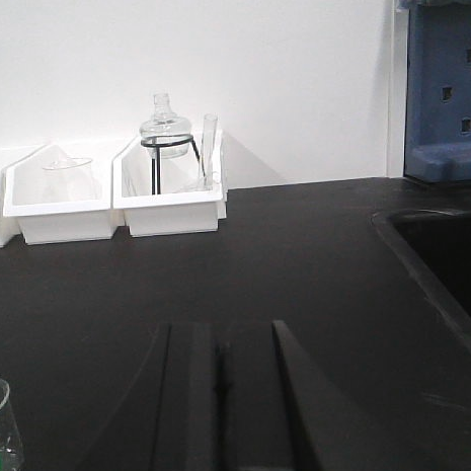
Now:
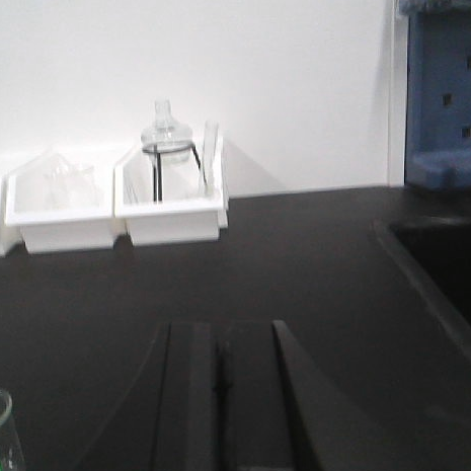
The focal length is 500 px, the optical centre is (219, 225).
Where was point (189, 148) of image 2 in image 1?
[188, 141]
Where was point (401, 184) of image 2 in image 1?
[400, 176]
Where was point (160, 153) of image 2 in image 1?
[159, 146]
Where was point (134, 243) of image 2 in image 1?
[132, 234]
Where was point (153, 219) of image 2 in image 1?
[152, 210]
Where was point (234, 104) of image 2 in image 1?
[233, 97]
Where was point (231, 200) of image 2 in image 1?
[230, 191]
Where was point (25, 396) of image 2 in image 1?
[24, 385]
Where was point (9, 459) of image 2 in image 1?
[7, 446]
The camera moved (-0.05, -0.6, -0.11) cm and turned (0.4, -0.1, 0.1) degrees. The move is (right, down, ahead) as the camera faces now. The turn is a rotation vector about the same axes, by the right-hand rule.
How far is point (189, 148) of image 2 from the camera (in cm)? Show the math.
Same point in image 1: (188, 141)
Lens distortion: small
Corrected for the turn = (188, 141) rotated by (-0.4, 0.1, -0.1) degrees = (189, 145)
Shift in y = 145 − 148 = -3 px, too small to triangulate
Depth ≈ 74.4 cm
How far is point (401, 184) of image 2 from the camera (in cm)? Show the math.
Same point in image 1: (400, 176)
Lens distortion: small
Corrected for the turn = (400, 176) rotated by (-0.4, 0.1, -0.1) degrees = (401, 179)
Shift in y = 179 − 184 = -5 px, too small to triangulate
Depth ≈ 89.2 cm
